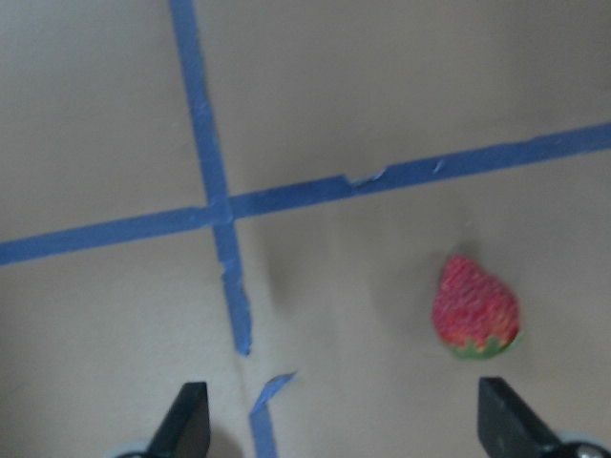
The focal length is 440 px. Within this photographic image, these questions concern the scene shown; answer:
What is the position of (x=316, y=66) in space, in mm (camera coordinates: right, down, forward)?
(4, -65, 176)

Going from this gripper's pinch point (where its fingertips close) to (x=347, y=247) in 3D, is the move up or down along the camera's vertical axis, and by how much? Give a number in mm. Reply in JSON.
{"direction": "up", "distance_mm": 51}

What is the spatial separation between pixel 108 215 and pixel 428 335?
146 millimetres

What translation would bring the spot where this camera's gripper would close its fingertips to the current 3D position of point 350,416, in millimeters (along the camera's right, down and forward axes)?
(7, 24, 35)

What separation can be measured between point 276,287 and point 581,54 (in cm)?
15.1

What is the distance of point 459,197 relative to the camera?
0.589 feet

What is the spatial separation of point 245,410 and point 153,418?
43 millimetres

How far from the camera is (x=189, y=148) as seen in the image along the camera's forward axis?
0.183 m

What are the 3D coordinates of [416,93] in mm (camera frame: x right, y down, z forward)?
(43, -54, 175)

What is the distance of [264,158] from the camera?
0.597ft

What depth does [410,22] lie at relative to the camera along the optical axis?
17.1cm

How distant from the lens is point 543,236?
18.0cm

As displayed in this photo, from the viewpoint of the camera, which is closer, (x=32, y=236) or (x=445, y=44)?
(x=445, y=44)

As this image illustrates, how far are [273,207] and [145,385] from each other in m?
0.099

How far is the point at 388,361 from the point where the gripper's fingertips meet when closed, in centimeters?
3.8

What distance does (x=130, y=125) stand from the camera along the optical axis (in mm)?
183

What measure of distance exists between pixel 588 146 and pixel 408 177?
71 millimetres

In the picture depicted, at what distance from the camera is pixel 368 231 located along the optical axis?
183 mm

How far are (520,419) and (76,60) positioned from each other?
203mm

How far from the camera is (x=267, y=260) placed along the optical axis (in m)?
0.188

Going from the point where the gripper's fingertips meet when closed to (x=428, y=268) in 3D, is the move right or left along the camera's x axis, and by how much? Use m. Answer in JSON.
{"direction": "right", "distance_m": 0.038}

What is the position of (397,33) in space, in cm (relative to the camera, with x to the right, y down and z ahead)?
(3.5, -7.6, 17.2)

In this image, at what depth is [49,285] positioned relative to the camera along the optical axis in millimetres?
195

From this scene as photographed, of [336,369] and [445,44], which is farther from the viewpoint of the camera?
[336,369]
